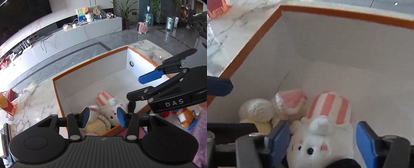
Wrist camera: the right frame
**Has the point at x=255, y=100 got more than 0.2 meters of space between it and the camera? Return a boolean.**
true

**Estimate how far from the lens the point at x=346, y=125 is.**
about 0.251 meters

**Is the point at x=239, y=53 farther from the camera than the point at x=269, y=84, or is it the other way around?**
the point at x=269, y=84

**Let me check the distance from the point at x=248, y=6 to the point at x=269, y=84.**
about 0.334 meters

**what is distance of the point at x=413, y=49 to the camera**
about 0.282 meters

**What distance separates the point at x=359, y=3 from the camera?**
about 1.200 meters

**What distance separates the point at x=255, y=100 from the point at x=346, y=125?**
about 0.107 meters

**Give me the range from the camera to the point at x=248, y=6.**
about 0.592 meters

